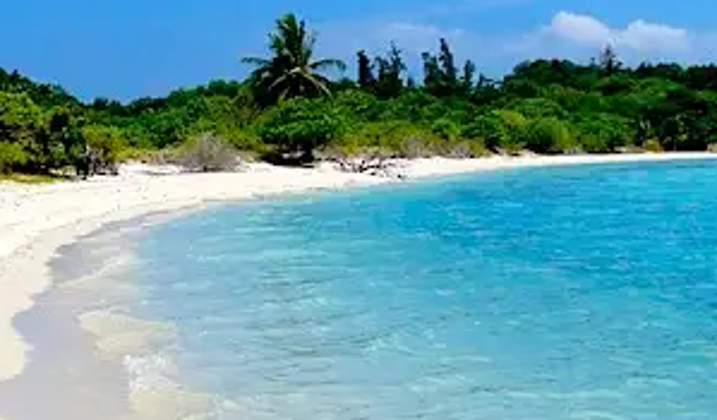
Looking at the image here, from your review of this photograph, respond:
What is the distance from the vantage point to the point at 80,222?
33072 mm

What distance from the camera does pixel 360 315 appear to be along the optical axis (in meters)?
16.4

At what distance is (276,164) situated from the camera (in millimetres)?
65995

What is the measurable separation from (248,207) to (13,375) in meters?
31.9

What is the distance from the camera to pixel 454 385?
11746 mm

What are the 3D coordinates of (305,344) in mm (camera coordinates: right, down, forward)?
(-570, 1447, 13949)

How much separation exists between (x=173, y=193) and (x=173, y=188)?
1.78 meters

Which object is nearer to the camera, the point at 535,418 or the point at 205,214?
the point at 535,418

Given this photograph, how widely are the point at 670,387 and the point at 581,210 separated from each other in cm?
3061

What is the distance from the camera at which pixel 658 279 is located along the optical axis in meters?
21.6

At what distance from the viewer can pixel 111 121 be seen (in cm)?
7321

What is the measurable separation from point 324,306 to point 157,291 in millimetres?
3015

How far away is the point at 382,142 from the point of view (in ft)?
256

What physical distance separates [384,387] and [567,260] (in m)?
13.7

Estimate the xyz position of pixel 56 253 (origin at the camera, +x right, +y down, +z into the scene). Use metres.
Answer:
(-5.80, 0.82, 24.63)

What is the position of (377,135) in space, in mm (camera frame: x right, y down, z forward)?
(1107, -4414, 78135)

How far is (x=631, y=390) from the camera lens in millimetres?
11722

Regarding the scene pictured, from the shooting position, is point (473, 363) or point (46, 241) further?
point (46, 241)

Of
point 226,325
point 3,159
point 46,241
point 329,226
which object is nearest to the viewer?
point 226,325

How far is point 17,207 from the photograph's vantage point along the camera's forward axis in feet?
112

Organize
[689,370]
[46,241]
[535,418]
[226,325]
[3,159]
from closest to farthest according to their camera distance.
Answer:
[535,418], [689,370], [226,325], [46,241], [3,159]

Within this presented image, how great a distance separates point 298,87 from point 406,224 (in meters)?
41.3

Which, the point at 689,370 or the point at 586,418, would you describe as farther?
the point at 689,370
